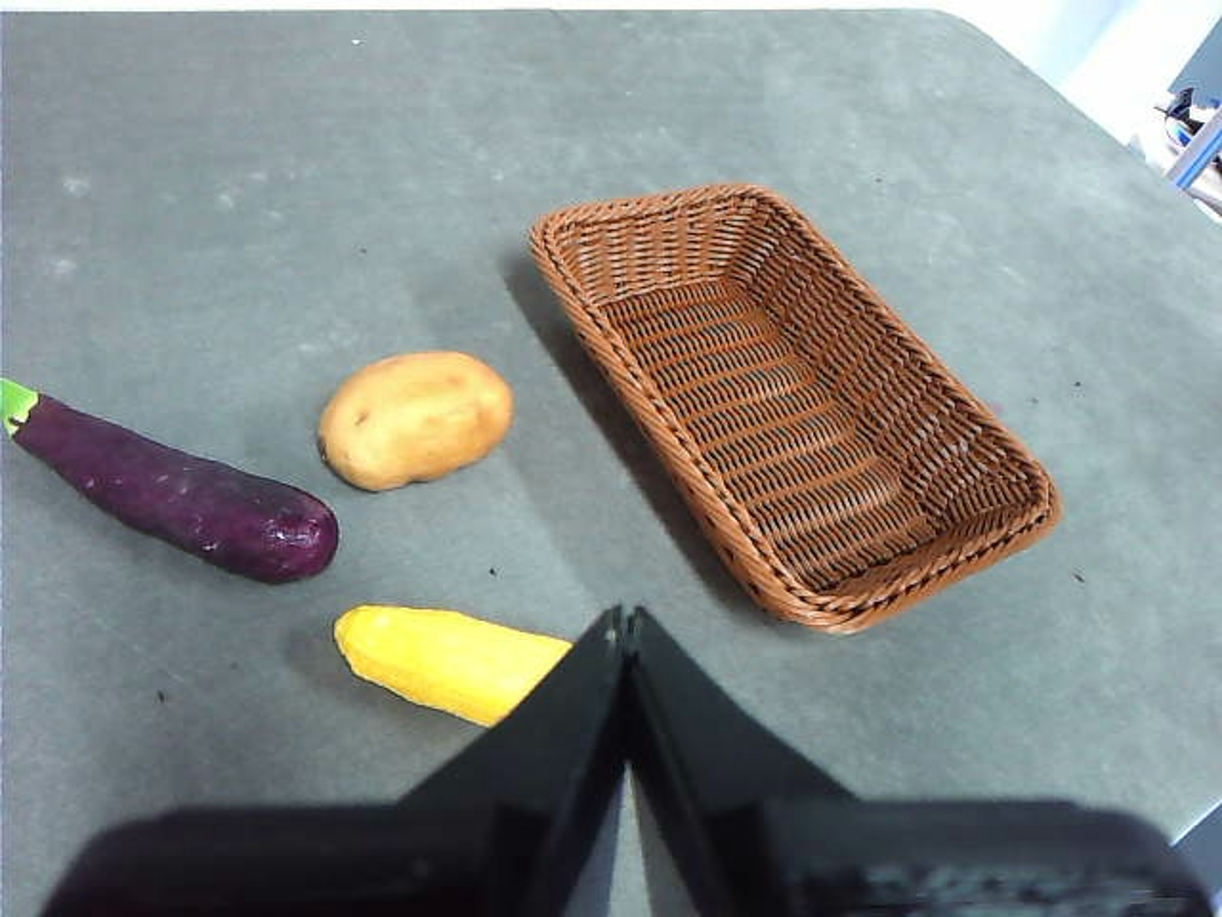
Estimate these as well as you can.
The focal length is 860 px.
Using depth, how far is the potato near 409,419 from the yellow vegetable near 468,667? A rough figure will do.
121 mm
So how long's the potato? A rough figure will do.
92 mm
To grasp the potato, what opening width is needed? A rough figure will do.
60 mm
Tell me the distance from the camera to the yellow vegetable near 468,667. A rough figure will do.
345 mm
